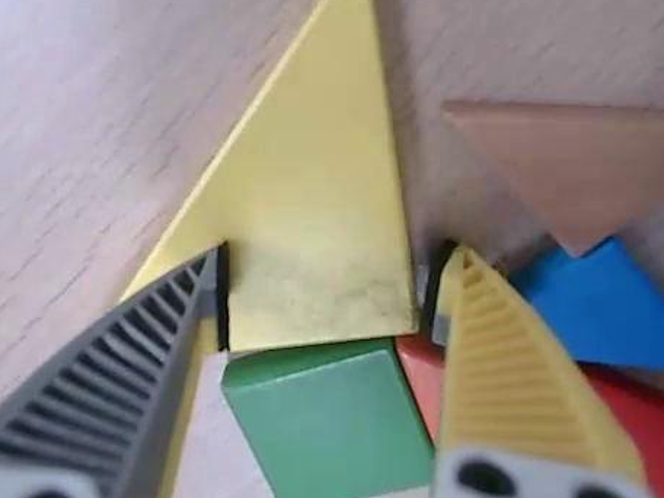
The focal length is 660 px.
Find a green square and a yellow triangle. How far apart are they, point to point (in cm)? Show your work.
Green square: at (326, 414), depth ≈ 13.8 cm
Yellow triangle: at (297, 191), depth ≈ 12.6 cm
Gap across the image ≈ 4.7 cm
Depth gap = 13.8 - 12.6 = 1.2 cm
Distance = √(gap across the image² + depth gap²) = √(4.7² + 1.2²) = 4.9 cm
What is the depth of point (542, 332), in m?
0.101
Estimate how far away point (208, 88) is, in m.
0.120
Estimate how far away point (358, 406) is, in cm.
13.7
